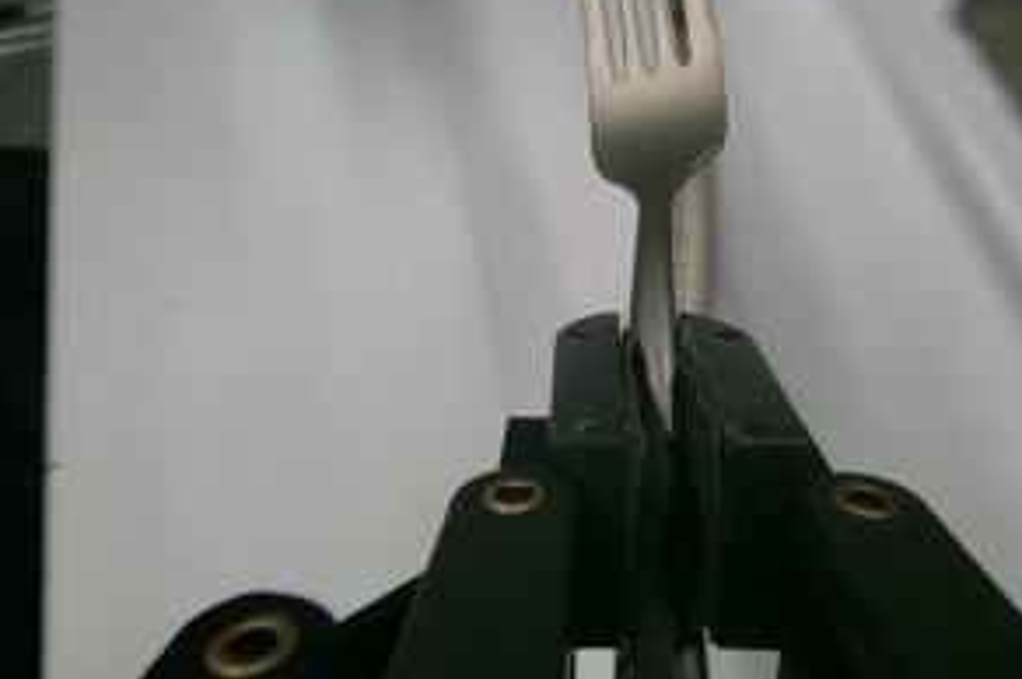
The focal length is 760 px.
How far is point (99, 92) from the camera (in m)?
0.221
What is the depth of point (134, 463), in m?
0.173
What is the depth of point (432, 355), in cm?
18.2
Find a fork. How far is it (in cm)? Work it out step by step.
Position in the image: (656, 92)
Edge pixels: (597, 164), (712, 156)
Apparent size = √((712 - 597)² + (164 - 156)²) = 115 px
True size ≈ 1.8 cm
Distance = focal length · true size / apparent size = 760 · 1.8 / 115 = 11.9 cm
